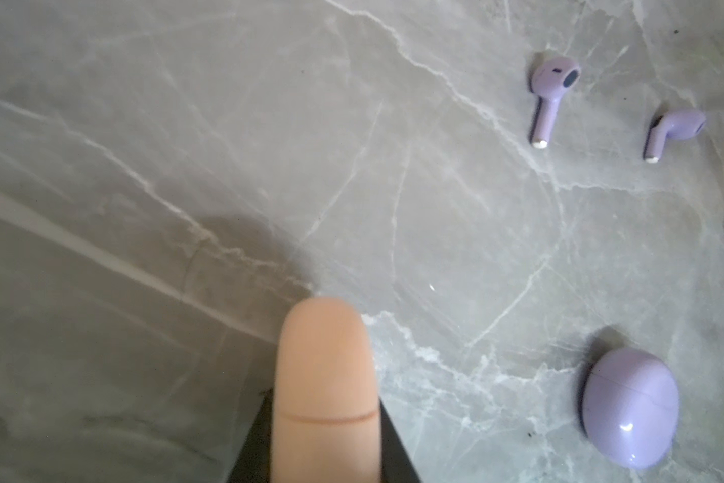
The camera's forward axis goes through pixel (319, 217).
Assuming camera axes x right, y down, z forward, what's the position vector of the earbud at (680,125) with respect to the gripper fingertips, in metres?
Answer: [0.185, -0.095, 0.079]
